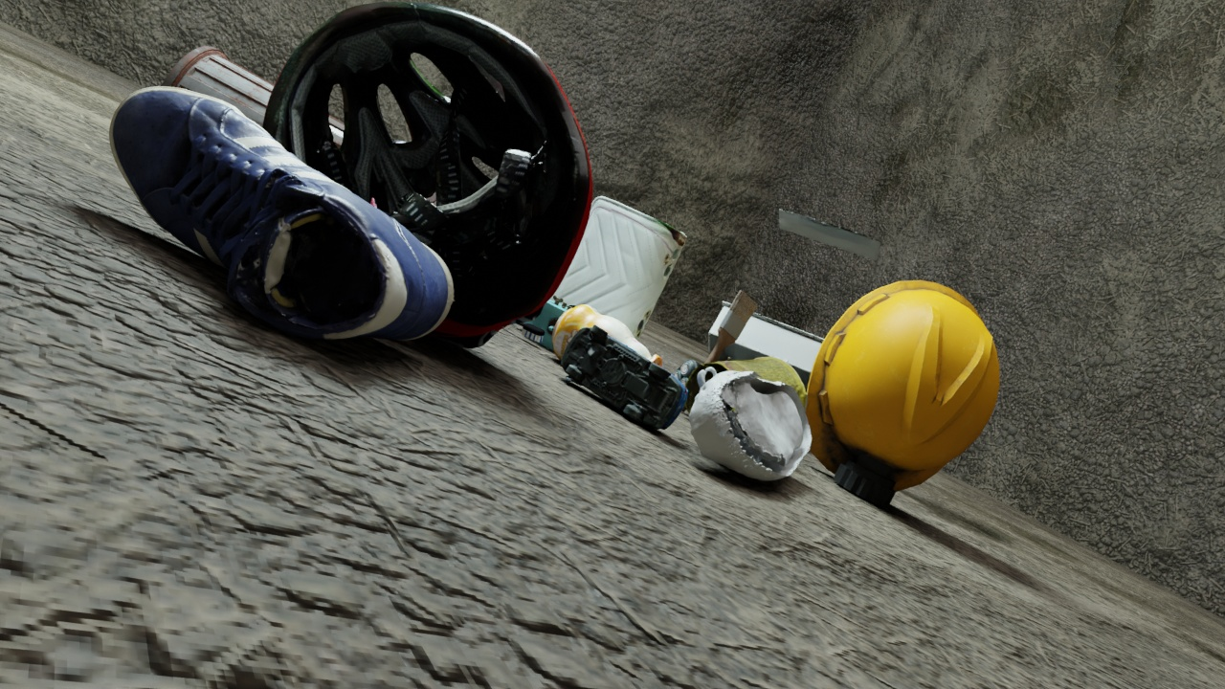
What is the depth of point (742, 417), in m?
0.723
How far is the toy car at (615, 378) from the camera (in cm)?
74.7
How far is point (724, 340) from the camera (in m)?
0.945
